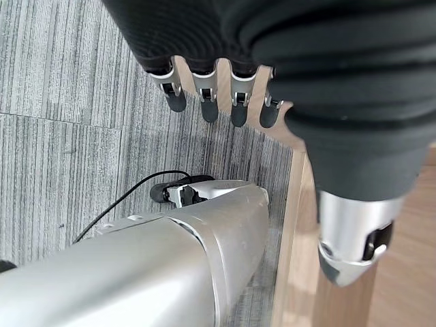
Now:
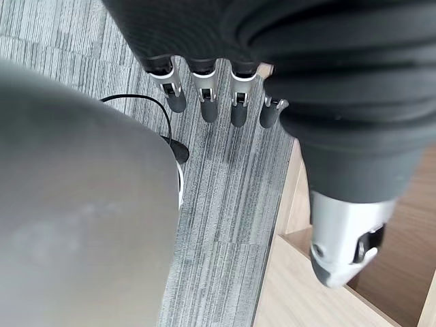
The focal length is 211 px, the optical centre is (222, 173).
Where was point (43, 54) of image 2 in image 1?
[34, 127]
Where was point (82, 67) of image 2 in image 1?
[74, 135]
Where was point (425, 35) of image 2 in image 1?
on the gripper
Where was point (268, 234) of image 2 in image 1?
[270, 273]
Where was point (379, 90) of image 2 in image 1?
on the gripper
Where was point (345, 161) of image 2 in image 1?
on the gripper
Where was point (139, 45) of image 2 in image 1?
on the gripper
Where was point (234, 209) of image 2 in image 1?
hidden
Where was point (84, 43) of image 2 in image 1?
[74, 112]
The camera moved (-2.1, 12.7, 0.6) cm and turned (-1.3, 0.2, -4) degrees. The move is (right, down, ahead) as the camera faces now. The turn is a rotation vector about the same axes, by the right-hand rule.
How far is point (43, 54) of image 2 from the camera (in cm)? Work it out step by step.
In image 1: (34, 127)
Lens distortion: small
Corrected for the turn = (34, 127) rotated by (1.3, -0.2, 4) degrees = (35, 109)
Shift in y = 109 - 54 = 55 px
Pixels from centre = 109 - 173 = -64 px
Depth = (focal length * move down - pixels from centre * move ahead) / shift = (211 * 12.7 - (-64) * 0.6) / 55 = (2679.7 - (-38.4)) / 55 = 2718.1 / 55 = 49.4 cm
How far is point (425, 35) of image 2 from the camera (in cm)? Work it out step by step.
In image 1: it moves with the camera, so can't triangulate
Depth ≈ 3.7 cm
